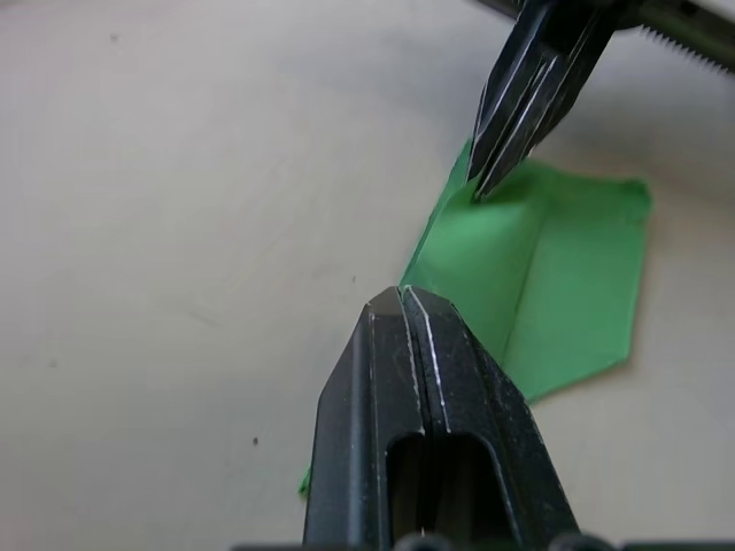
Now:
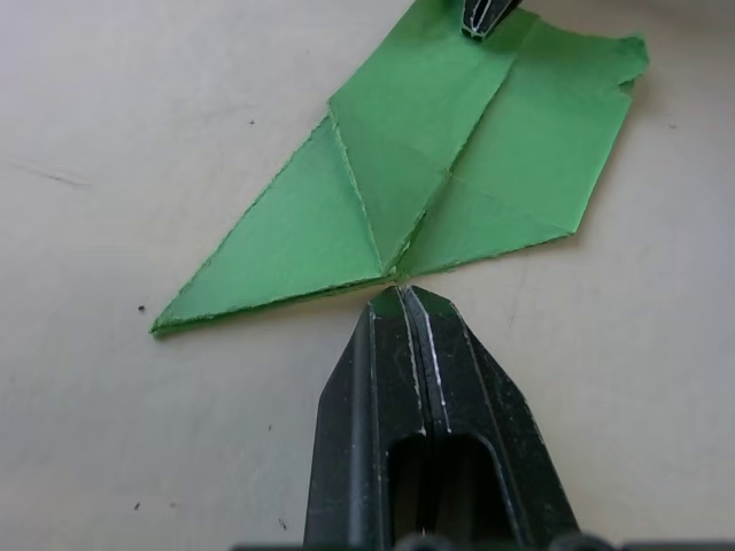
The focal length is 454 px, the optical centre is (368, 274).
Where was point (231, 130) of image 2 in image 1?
[343, 281]
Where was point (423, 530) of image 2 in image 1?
on the gripper
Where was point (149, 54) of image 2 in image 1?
[281, 209]
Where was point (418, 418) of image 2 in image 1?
on the gripper
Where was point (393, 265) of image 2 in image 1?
hidden
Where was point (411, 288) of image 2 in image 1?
on the gripper
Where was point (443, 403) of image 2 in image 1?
on the gripper
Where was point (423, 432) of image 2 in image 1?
on the gripper
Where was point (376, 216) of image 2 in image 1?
hidden
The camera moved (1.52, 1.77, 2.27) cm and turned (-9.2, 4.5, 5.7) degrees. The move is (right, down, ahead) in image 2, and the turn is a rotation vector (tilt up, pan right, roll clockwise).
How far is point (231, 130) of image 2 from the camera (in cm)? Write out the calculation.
Same point in image 1: (343, 281)
Lens distortion: small
With the camera's turn undone = (343, 281) rotated by (9.2, -4.5, -5.7) degrees = (304, 212)
Shift in y = 212 - 130 = 82 px
Pixels from centre = 212 - 274 = -62 px
Depth = (focal length * move down - pixels from centre * move ahead) / shift = (454 * 1.77 - (-62) * 2.27) / 82 = (803.58 - (-140.74)) / 82 = 944.32 / 82 = 11.5 cm
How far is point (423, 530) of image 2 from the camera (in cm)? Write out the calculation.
Same point in image 1: it moves with the camera, so can't triangulate
Estimated depth ≈ 6.3 cm
